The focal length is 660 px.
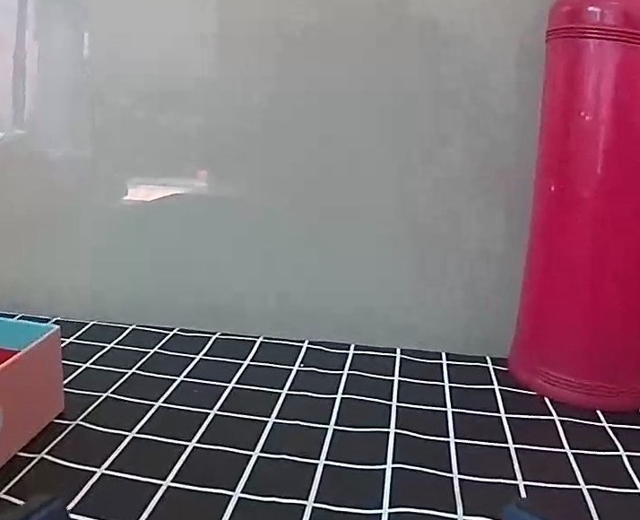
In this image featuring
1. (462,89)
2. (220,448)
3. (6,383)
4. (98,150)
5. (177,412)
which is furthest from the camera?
(98,150)

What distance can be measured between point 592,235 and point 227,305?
31.8 centimetres

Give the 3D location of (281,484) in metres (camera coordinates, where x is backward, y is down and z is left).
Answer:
(-0.330, 0.115, 0.020)

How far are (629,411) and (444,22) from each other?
0.340 meters

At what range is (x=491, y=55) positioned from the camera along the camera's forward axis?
529 millimetres

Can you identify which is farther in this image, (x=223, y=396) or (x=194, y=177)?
(x=194, y=177)

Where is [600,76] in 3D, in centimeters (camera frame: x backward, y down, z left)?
(-42.4, -13.1, -19.3)

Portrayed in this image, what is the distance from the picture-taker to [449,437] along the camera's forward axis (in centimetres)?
39.2

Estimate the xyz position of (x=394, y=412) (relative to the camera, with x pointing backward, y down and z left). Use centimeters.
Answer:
(-42.6, 9.9, -4.9)

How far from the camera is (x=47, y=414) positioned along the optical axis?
1.199ft

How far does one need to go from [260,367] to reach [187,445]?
13.1 cm

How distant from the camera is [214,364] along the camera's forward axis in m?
0.488

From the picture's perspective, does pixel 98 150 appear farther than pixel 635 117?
Yes

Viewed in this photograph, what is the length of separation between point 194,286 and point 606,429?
0.368 meters

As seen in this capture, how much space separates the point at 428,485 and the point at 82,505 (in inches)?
7.02

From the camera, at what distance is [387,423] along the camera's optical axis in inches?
16.08

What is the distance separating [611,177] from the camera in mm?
430

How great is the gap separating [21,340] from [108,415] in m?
0.072

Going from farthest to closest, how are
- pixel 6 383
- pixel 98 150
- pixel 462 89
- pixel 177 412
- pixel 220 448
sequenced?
pixel 98 150 → pixel 462 89 → pixel 177 412 → pixel 220 448 → pixel 6 383

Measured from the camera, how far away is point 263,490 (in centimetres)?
32.3

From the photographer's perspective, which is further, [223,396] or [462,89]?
[462,89]

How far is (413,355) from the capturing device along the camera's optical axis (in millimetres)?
531

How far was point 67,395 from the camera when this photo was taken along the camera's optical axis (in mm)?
411
